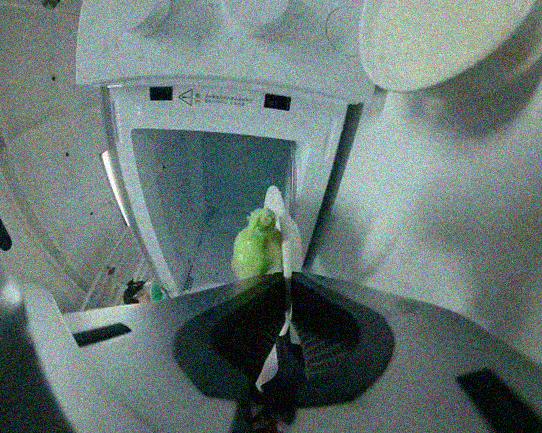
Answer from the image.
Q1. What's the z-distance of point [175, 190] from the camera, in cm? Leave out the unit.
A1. 30.6

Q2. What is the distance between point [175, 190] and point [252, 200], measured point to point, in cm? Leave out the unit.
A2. 21.2

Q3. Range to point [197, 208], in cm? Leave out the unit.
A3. 42.3

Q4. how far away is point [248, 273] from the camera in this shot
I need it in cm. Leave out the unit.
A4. 11.9

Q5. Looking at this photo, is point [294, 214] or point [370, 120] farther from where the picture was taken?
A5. point [294, 214]

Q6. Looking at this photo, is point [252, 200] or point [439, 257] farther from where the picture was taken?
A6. point [252, 200]

